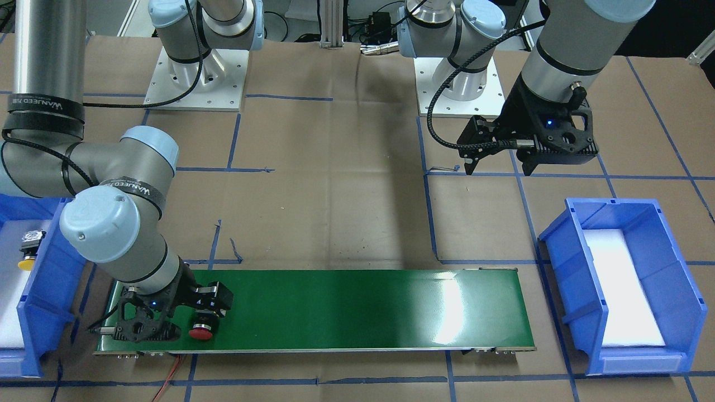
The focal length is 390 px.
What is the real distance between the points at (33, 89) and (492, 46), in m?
0.918
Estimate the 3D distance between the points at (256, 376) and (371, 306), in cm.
25.4
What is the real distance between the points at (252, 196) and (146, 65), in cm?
56.4
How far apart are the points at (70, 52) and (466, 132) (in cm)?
54.1
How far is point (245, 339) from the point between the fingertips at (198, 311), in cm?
9.7
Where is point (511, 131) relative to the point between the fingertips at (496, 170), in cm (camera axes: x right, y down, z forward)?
-1.3, -4.2, -9.1
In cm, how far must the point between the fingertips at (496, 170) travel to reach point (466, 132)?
10.3
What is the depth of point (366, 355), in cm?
76.3
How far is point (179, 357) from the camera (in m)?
0.733
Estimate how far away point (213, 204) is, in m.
0.913
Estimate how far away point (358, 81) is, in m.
1.134
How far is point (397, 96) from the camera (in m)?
1.105
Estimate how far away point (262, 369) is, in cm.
74.2
